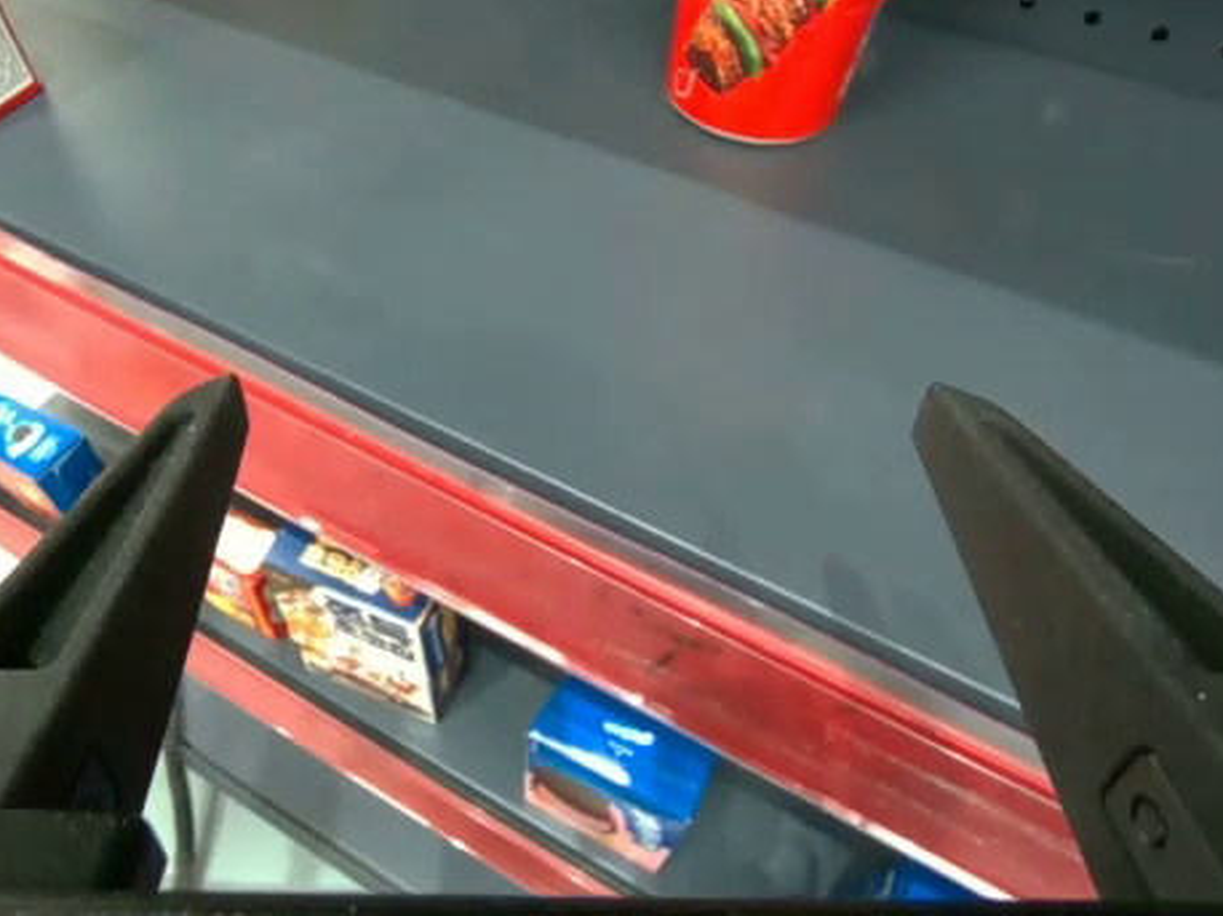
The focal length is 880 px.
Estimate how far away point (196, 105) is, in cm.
35.3
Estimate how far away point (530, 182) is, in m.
0.331
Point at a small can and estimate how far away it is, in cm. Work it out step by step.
Position in the image: (775, 9)
Endpoints: (671, 49), (861, 49)
Apparent size = 861 - 671 = 190 px
Actual size ≈ 7.0 cm
Depth = focal length · actual size / apparent size = 880 · 7.0 / 190 = 32.4 cm
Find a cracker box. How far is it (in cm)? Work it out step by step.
Position in the image: (620, 773)
Endpoints: (533, 730), (693, 817)
Apparent size = √((693 - 533)² + (817 - 730)²) = 182 px
Actual size ≈ 9.3 cm
Depth = focal length · actual size / apparent size = 880 · 9.3 / 182 = 45.0 cm
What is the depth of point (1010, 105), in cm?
37.1
